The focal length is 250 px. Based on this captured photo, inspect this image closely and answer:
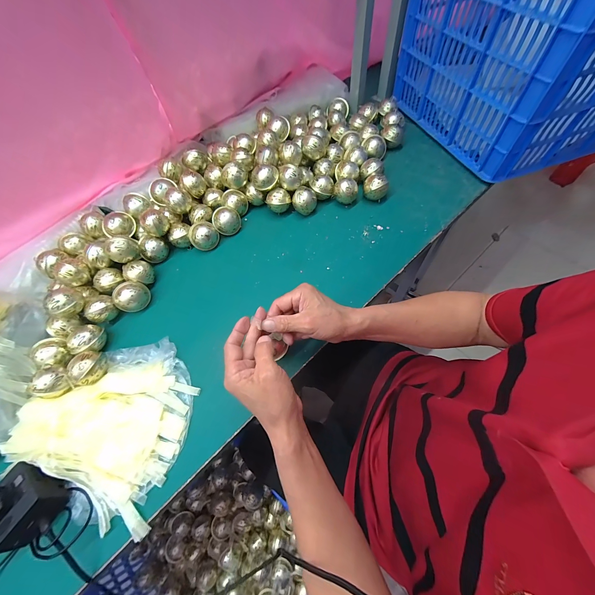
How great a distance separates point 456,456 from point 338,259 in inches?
14.82

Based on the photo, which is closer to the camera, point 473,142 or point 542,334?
point 542,334

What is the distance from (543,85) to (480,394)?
59.7cm

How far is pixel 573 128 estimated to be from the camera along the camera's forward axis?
23.57 inches

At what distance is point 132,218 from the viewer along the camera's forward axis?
607 millimetres

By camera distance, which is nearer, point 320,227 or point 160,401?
point 160,401

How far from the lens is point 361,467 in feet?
1.612

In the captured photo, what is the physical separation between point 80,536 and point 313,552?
1.100 feet

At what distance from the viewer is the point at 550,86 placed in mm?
472

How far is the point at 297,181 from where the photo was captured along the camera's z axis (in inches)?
23.10

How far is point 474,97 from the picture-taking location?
60.9cm

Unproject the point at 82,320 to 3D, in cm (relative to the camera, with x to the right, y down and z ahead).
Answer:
(-44.3, 4.6, 52.4)

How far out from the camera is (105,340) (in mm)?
509

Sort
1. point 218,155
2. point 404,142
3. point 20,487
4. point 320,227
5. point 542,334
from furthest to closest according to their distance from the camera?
point 404,142 → point 218,155 → point 320,227 → point 20,487 → point 542,334

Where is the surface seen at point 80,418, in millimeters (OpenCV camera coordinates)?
(-360, 200, 420)

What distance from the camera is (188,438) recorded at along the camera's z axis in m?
0.406

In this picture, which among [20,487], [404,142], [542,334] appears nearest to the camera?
[542,334]

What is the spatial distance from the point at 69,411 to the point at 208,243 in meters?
0.394

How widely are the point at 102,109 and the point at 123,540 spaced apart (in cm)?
114.6

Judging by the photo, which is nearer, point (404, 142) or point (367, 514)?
point (367, 514)

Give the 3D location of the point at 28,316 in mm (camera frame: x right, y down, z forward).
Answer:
(-540, 37, 510)

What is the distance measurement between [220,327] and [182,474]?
246mm

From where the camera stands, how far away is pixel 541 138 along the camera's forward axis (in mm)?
579
